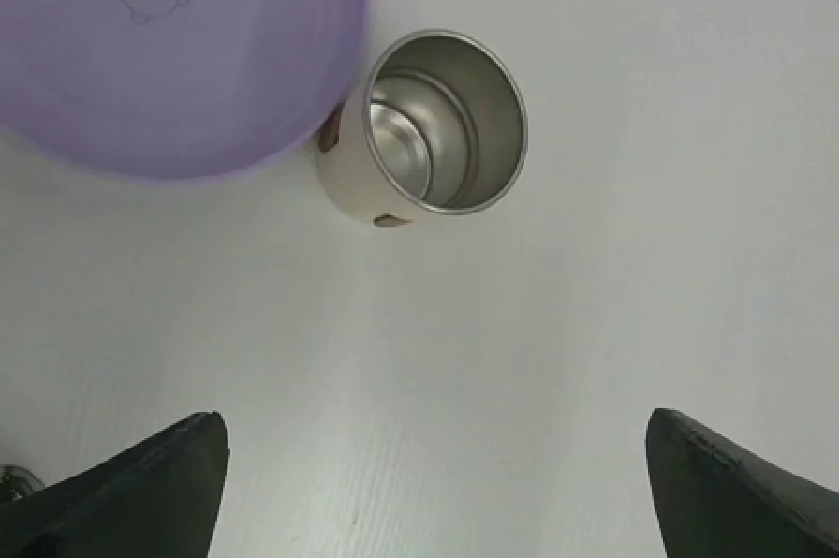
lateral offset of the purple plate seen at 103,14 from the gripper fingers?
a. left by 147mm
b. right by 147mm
a.
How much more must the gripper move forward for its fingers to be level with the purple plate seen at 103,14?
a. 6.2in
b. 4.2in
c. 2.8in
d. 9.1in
d.
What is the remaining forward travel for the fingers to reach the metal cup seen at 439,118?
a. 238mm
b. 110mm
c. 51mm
a.
